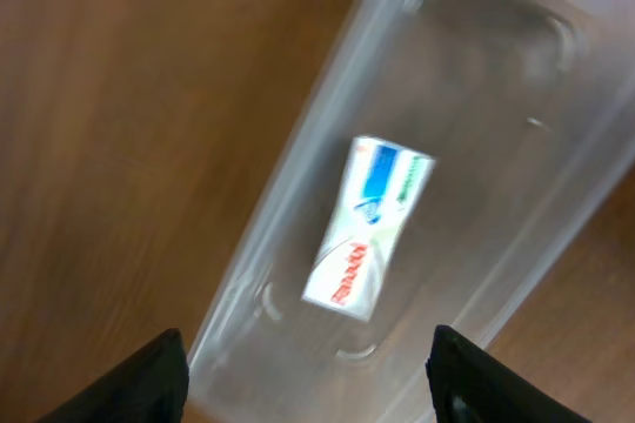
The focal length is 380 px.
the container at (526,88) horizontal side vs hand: Right
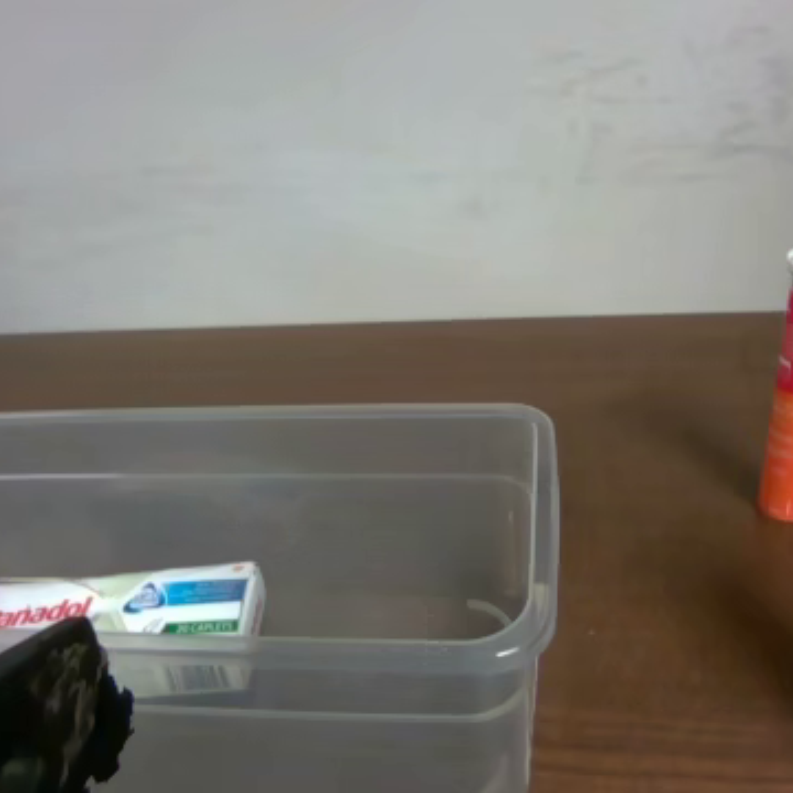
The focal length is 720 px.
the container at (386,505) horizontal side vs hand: Left
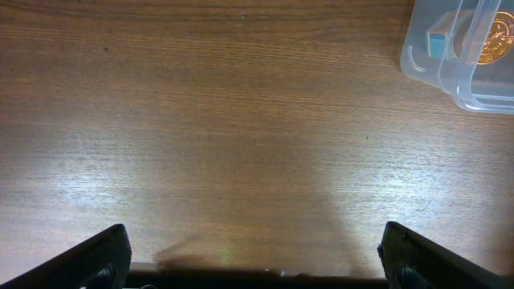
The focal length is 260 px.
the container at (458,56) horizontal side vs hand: Right
